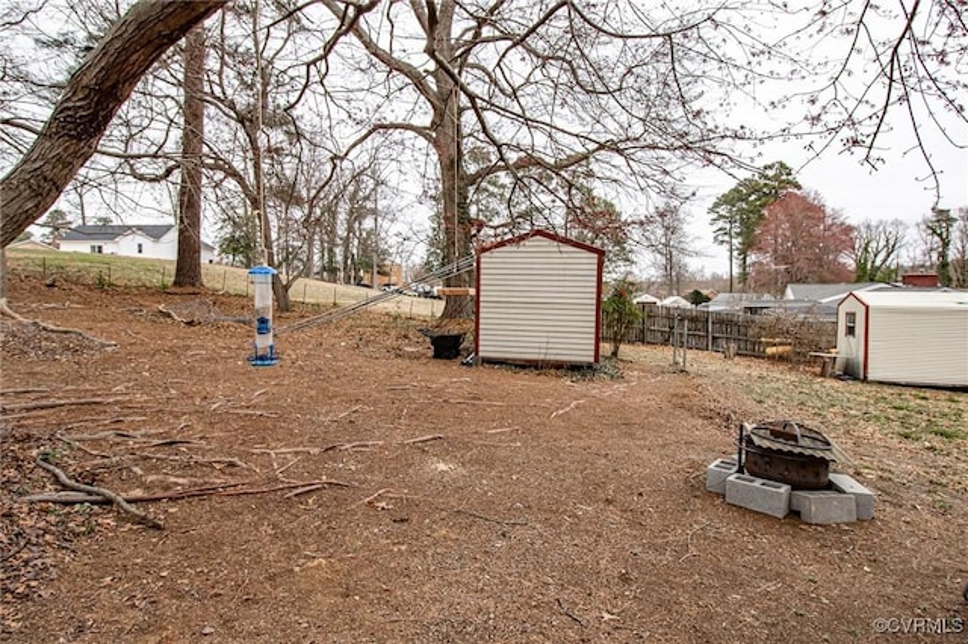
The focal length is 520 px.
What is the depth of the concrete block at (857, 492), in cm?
331.8
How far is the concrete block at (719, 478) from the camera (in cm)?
364.6
